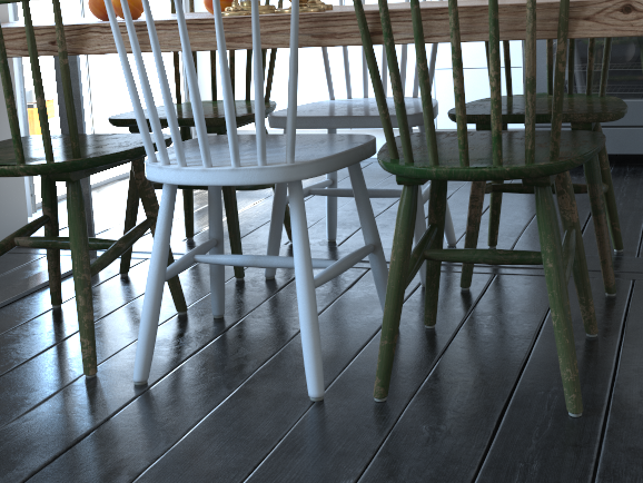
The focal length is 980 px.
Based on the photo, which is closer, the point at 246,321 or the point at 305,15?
the point at 305,15

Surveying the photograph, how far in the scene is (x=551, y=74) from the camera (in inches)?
105

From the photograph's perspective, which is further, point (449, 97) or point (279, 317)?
point (449, 97)

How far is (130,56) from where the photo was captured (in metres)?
14.2

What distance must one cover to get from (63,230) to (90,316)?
141cm

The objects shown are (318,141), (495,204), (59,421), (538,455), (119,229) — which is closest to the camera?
(538,455)

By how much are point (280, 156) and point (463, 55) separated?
2412 mm

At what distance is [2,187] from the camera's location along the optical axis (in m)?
3.15

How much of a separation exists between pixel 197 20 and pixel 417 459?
880 millimetres

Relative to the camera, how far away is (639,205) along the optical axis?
3.25 metres

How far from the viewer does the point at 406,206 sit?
5.94ft

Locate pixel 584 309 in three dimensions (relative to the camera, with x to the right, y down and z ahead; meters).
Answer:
(0.55, 0.14, 2.07)

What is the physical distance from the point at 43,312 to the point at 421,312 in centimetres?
95

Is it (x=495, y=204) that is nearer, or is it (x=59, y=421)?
(x=59, y=421)

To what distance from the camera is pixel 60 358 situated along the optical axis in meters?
2.19

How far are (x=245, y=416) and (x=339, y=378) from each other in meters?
0.23

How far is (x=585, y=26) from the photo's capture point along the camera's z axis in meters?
1.58

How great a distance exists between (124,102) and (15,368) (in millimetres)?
12681

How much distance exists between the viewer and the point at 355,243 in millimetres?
2994

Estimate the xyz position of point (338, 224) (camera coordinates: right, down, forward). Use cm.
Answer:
(6, -6, 324)

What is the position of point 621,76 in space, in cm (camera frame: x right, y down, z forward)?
(119, -65, 379)

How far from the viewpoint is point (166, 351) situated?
2.19 meters

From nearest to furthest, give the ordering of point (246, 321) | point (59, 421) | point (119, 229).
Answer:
point (59, 421) < point (246, 321) < point (119, 229)
